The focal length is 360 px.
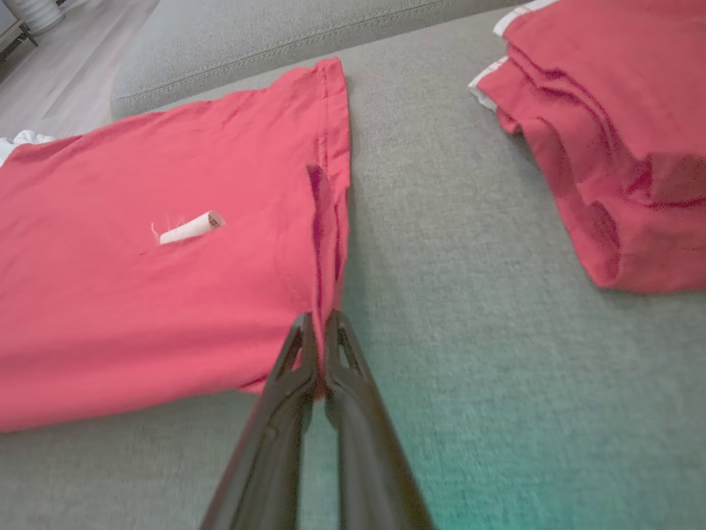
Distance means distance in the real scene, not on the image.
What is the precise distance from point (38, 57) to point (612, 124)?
299.6 cm

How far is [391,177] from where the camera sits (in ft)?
0.595

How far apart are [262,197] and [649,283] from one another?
152mm

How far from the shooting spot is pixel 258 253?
13.3 cm

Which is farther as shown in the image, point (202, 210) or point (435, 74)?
point (435, 74)

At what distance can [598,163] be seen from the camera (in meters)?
0.138

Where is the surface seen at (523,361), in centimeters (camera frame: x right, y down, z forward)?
(5.6, 3.2, 12.2)

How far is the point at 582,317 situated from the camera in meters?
0.128

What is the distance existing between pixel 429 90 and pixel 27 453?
0.270 metres

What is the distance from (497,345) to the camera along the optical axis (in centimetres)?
12.6

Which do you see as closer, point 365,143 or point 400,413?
point 400,413

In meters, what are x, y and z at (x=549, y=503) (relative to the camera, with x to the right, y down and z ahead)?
(0.055, 0.067, 0.100)

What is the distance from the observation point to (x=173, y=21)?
0.485 meters

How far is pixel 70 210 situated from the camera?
0.669 ft

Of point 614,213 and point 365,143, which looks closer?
point 614,213

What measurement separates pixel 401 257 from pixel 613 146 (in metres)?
0.080

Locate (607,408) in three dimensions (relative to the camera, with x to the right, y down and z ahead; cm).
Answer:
(7.6, 4.3, 11.1)

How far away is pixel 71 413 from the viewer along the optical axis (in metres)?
0.120

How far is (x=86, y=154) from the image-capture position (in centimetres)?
24.9

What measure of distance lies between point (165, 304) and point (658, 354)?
171mm

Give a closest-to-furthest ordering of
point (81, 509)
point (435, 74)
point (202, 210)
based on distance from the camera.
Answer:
point (81, 509), point (202, 210), point (435, 74)

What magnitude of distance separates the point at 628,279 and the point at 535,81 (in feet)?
0.322

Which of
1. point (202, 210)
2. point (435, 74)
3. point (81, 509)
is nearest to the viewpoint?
point (81, 509)
